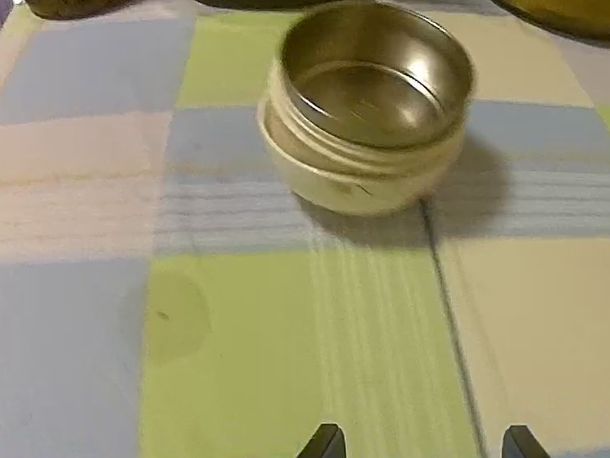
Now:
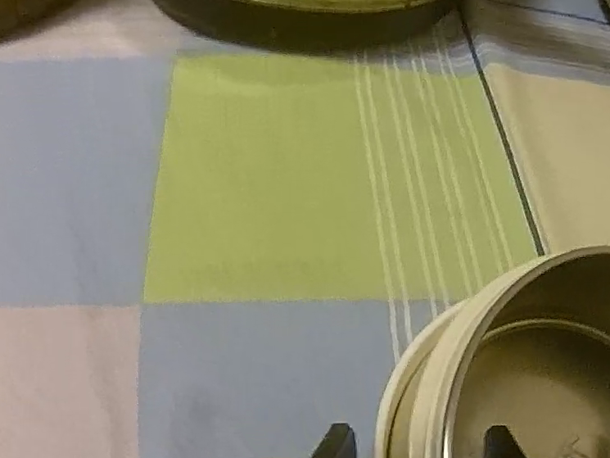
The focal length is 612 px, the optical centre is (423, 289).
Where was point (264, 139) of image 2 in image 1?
[245, 48]
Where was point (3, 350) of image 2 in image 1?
[100, 132]
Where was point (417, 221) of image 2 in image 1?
hidden
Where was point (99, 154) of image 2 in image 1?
[156, 58]
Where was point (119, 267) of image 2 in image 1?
[165, 99]
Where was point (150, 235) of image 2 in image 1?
[182, 87]
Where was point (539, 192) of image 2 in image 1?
hidden
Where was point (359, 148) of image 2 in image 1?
hidden
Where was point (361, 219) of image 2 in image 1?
hidden
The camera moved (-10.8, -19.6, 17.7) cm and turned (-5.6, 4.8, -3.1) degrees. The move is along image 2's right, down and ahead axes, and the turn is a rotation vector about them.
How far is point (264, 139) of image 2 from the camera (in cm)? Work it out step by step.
Same point in image 1: (245, 48)
Lens distortion: too large to triangulate
Depth by eye ~ 27.9 cm
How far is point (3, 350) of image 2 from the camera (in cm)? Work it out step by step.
Same point in image 1: (100, 132)
Lens distortion: too large to triangulate
Depth by eye ~ 19.7 cm
